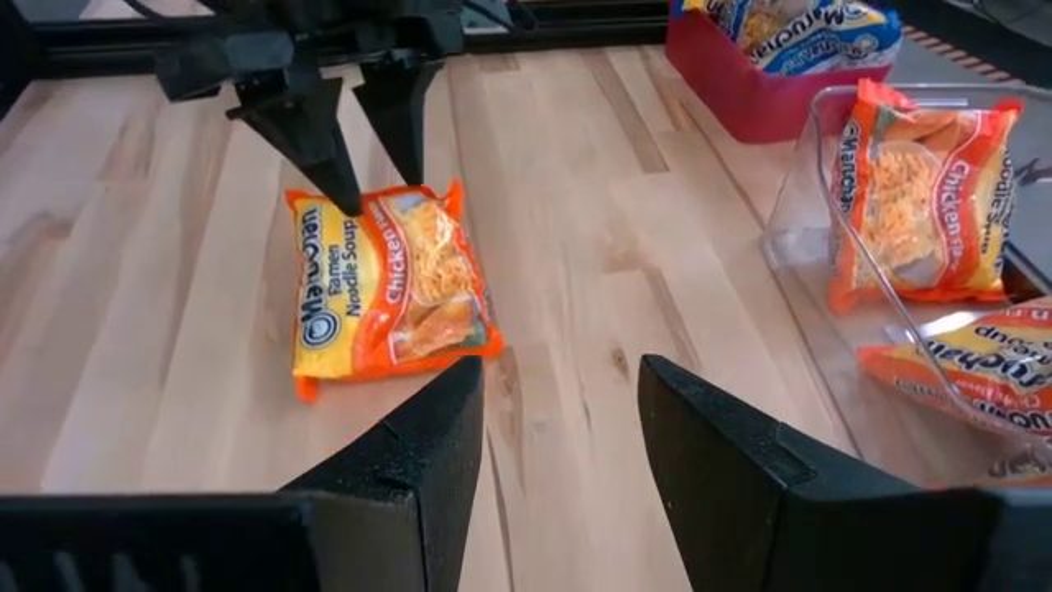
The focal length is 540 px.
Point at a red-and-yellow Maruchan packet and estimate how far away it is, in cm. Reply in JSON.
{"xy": [392, 314], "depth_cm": 29.8}
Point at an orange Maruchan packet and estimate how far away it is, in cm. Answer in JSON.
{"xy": [922, 170], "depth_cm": 32.3}
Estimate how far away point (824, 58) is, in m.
0.41
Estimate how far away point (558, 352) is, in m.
0.32
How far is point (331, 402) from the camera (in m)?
0.29
